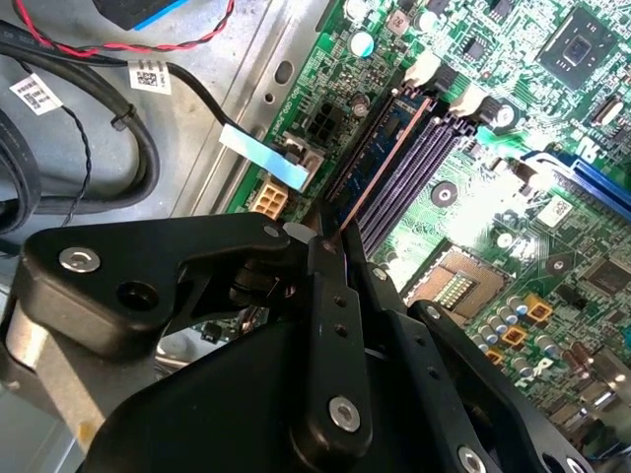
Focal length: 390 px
Please tell me whether pixel x=179, y=212 or the ram @ x=389, y=148 is farther from the camera.
pixel x=179, y=212
From the viewpoint of this shot, is the white slot clips @ x=424, y=67 under 31 centimetres away?
yes
Calculate the distance from pixel x=91, y=44 to the ram @ x=389, y=148.
11.8 centimetres
Please report the distance between the lens and pixel x=67, y=305.
6.2 centimetres
Which sits closer to the camera, pixel x=111, y=78 or pixel x=205, y=201, in this frame?
pixel x=111, y=78
how far away is pixel x=203, y=50 from the camera in this shot
15.5 centimetres
So how far away from us is pixel x=91, y=44 in this picture?
14.5 centimetres
